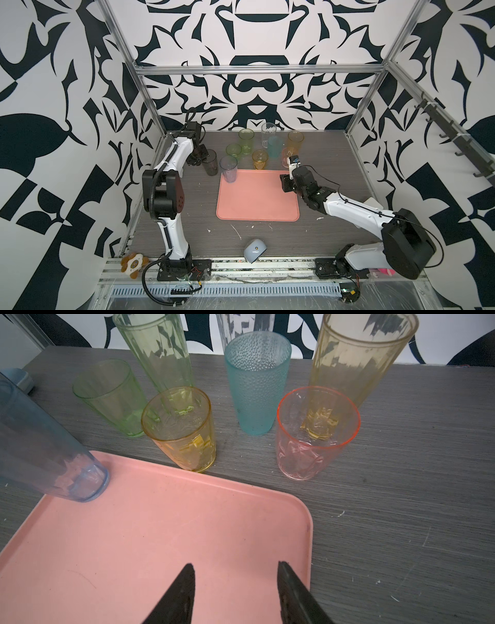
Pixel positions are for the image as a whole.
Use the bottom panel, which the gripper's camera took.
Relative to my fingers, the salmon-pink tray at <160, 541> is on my left.
